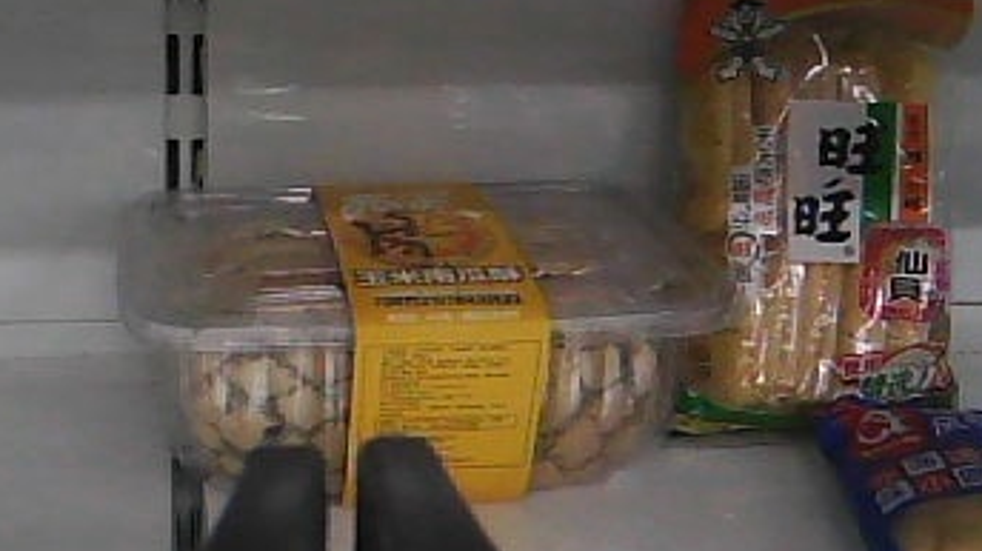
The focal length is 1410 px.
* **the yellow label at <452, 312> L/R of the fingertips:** Right.
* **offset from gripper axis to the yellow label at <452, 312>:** 46 millimetres right, then 155 millimetres down.
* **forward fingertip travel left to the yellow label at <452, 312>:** 364 millimetres.
